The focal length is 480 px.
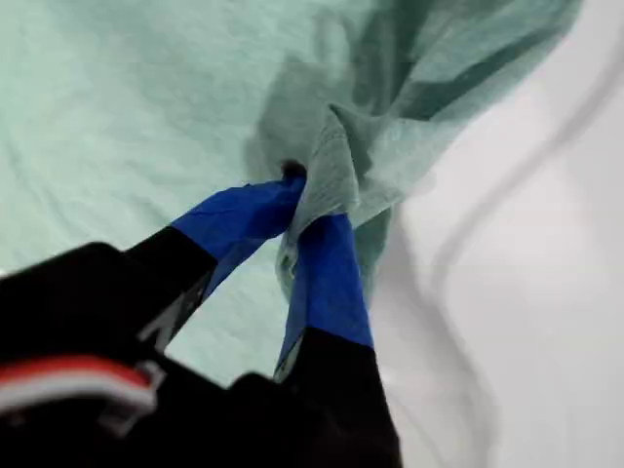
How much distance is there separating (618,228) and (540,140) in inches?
2.11

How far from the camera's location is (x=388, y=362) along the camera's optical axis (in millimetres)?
288

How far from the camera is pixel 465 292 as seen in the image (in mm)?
258

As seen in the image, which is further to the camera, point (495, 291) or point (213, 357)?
point (213, 357)

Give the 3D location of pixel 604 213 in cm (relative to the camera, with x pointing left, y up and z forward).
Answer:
(-13.6, 1.0, 22.3)

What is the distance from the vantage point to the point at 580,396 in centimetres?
24.8

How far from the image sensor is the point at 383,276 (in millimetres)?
275

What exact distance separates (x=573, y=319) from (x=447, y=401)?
0.282ft

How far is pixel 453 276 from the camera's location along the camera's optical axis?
25.8 centimetres

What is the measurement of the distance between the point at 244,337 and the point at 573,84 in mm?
239

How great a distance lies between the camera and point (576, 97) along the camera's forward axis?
21.5cm

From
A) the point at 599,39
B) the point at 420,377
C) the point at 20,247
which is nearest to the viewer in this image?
the point at 599,39

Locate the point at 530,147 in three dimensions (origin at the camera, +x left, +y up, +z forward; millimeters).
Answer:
(-105, 41, 228)

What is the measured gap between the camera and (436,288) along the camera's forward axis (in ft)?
0.87

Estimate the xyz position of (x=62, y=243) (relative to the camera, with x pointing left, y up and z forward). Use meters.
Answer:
(0.181, -0.007, 0.355)

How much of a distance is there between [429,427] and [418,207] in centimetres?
13.7

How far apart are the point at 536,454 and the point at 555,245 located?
12.0 cm

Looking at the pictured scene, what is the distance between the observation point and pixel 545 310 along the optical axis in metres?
0.24

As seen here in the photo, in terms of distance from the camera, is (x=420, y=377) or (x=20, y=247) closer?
(x=420, y=377)

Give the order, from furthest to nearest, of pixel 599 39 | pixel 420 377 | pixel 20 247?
pixel 20 247 → pixel 420 377 → pixel 599 39

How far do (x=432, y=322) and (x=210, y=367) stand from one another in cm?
16.6

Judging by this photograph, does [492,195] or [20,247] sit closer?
[492,195]

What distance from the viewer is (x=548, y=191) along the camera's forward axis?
9.04 inches
